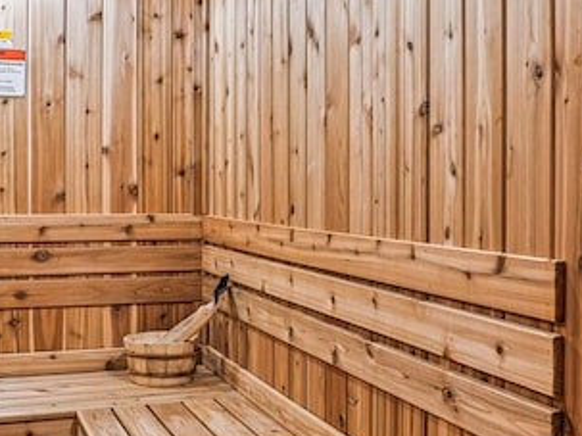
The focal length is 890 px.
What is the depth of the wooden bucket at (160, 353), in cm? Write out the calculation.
Opposite edges: (123, 357), (198, 357)
Physical size ~ 27.5 cm
Apparent size = 198 - 123 = 75 px
Distance from the camera = focal length * physical size / apparent size = 890 * 27.5 / 75 = 326.3 cm
